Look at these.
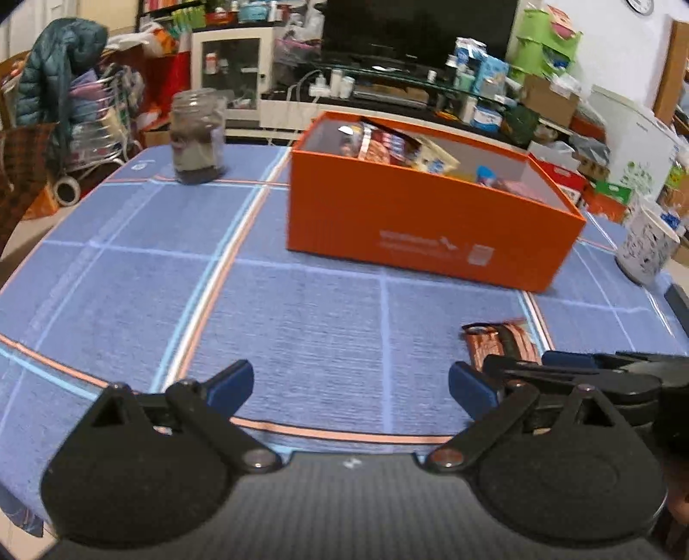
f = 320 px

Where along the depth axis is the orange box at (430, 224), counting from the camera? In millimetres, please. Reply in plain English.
The depth is 272 millimeters.
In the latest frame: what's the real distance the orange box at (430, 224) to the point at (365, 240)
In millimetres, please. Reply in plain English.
Roughly 61 millimeters.
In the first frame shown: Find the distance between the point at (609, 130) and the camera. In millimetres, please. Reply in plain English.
Approximately 1263 millimeters.
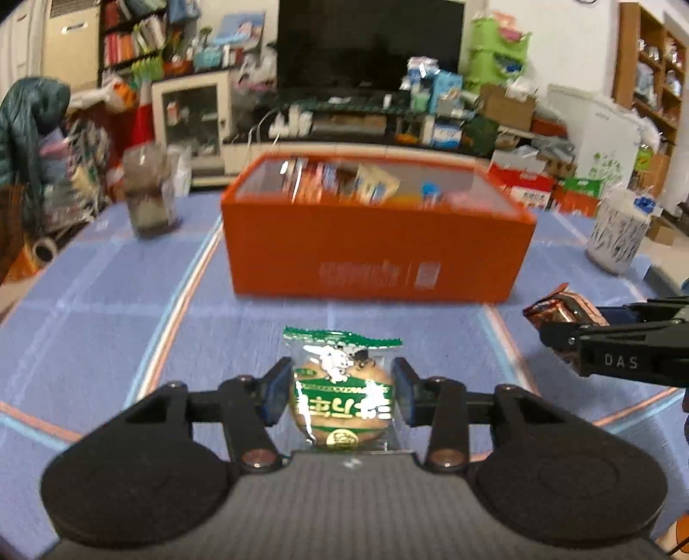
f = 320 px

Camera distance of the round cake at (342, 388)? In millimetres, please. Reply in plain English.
Estimated at 133 millimeters.
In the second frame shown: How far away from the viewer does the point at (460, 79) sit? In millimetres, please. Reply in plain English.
It's 1346 millimeters away.
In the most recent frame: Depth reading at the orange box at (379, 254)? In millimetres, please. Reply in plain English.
276 millimeters.
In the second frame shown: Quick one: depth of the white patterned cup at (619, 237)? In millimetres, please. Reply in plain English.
The white patterned cup at (619, 237) sits about 358 millimeters away.
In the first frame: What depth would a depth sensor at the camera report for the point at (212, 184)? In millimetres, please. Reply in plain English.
I'd say 398 millimeters.
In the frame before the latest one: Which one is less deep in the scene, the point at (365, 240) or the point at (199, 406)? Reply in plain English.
It looks like the point at (199, 406) is nearer.
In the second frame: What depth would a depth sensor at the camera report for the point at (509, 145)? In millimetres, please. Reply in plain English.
Close to 1469 millimeters.
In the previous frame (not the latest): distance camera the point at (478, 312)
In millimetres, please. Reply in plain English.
Its depth is about 283 millimeters.
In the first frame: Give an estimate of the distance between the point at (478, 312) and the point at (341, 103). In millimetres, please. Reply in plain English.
Approximately 1380 millimeters.
